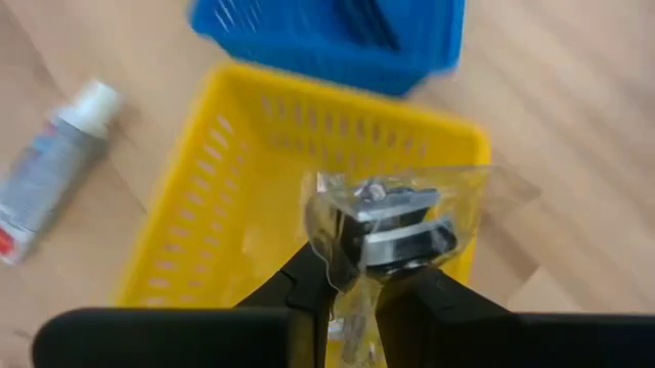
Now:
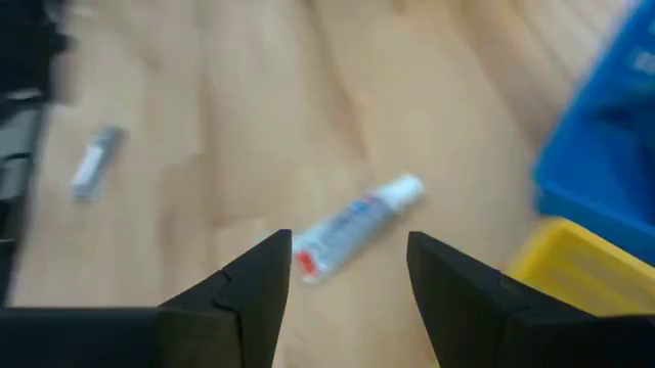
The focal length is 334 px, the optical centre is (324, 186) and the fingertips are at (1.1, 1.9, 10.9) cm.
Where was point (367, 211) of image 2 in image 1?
[55, 145]
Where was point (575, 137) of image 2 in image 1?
out of view
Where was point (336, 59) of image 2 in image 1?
out of view
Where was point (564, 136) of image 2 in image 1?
out of view
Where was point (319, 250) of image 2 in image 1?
[6, 218]
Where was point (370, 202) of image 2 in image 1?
[56, 133]
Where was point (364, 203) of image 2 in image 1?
[48, 137]
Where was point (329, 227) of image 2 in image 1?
[8, 183]
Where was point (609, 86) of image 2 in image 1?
out of view
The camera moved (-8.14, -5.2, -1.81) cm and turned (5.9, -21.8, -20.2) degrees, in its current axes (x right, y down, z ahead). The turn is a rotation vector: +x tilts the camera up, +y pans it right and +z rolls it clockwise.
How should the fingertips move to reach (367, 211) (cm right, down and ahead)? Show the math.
In image 1: (55, 145)
Lens distortion: small
Corrected for the turn = (55, 145) rotated by (-5.9, 21.8, 20.2) degrees = (240, 130)
Shift in x = 240 - 367 = -127 px
Pixels from centre = 240 - 324 = -84 px
Depth = (focal length · move right - pixels from centre · move ahead) / shift = (334 · (-8.14) - (-84) · (-1.81)) / (-127) = (-2718.76 - 152.04) / (-127) = -2870.8 / (-127) = 22.6 cm
Right of the camera = (x - centre x) · depth / focal length = (367 - 324) · 22.6 / 334 = 2.9 cm
Down from the camera = (y - centre y) · depth / focal length = (211 - 186) · 22.6 / 334 = 1.7 cm
Offset = (right, down, depth) - fingertips = (2.9, 1.7, 22.6) - (1.1, 1.9, 10.9) = (1.8, -0.2, 11.7) cm
Between the fingers? no
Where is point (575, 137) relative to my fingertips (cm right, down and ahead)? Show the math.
In image 1: out of view, so can't triangulate
Depth ≈ 22.3 cm
Right of the camera ≈ 17.0 cm
Down from the camera ≈ -3.3 cm
Offset = (right, down, depth) - fingertips = (17.0, -3.3, 22.3) - (1.1, 1.9, 10.9) = (15.9, -5.2, 11.4) cm
Between the fingers? no
